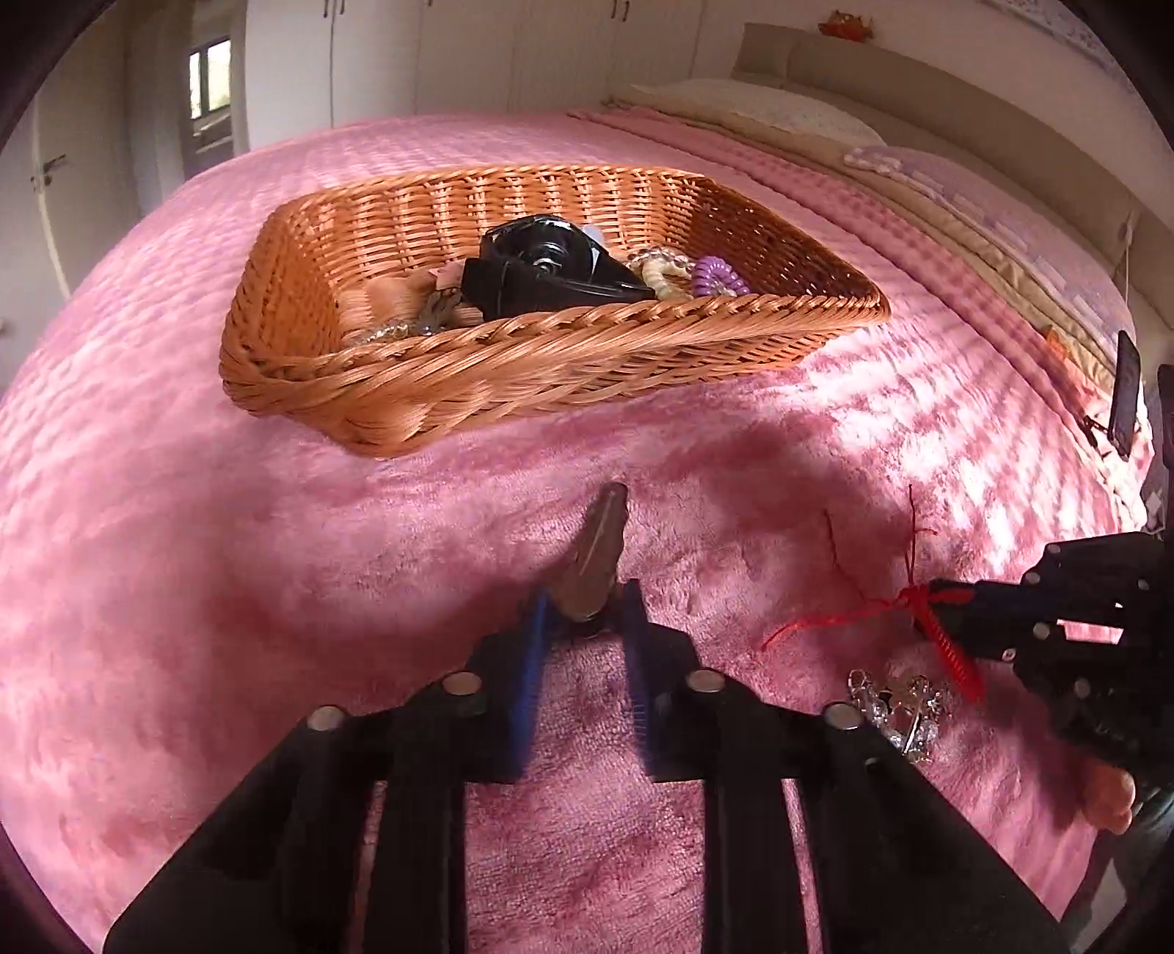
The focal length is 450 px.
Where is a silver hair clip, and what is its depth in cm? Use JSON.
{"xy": [596, 545], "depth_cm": 13.4}
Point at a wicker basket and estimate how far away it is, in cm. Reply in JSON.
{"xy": [412, 388], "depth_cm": 9.8}
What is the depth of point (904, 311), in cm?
35.9
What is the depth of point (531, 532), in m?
0.14
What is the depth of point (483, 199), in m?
0.22
